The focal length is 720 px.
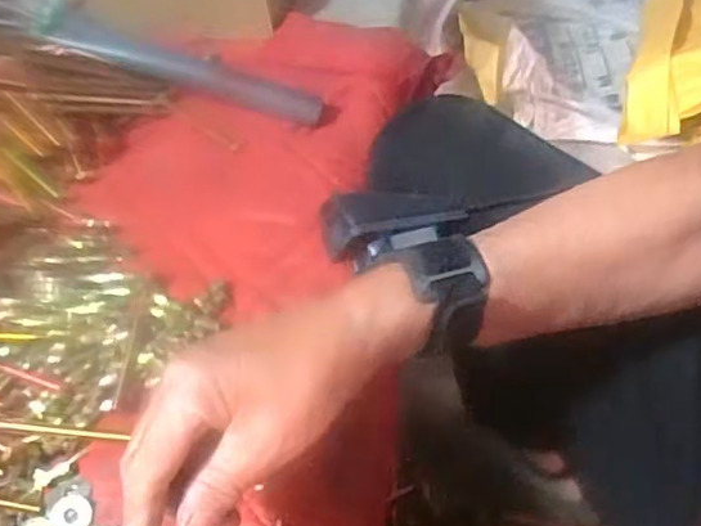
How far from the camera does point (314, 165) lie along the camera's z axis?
55.3 centimetres

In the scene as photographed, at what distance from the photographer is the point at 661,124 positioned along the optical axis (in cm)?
111.0

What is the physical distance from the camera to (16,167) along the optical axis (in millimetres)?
564

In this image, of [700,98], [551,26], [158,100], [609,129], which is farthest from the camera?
[551,26]

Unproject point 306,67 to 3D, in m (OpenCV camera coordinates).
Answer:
(-0.038, -0.166, 0.636)

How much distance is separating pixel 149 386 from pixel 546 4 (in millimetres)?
1213

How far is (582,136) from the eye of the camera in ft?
4.02

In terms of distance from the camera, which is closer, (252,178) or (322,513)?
(322,513)

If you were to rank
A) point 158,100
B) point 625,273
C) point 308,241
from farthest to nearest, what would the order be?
1. point 158,100
2. point 308,241
3. point 625,273

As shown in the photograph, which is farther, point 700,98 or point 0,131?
point 700,98

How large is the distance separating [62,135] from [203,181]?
0.13 m

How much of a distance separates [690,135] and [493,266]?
945mm

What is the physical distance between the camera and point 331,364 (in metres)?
0.30

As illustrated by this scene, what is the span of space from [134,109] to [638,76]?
0.78 meters

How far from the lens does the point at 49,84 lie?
0.59 meters

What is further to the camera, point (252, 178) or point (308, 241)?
point (252, 178)

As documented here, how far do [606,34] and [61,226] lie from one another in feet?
3.66

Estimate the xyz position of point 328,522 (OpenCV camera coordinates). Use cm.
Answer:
(-1.2, 14.3, 38.3)

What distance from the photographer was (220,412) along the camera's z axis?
28.9cm

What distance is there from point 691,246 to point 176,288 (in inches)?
12.39

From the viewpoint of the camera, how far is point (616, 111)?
3.976 feet

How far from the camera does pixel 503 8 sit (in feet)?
4.59

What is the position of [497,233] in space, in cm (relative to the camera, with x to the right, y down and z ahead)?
(6.9, -1.3, 34.2)
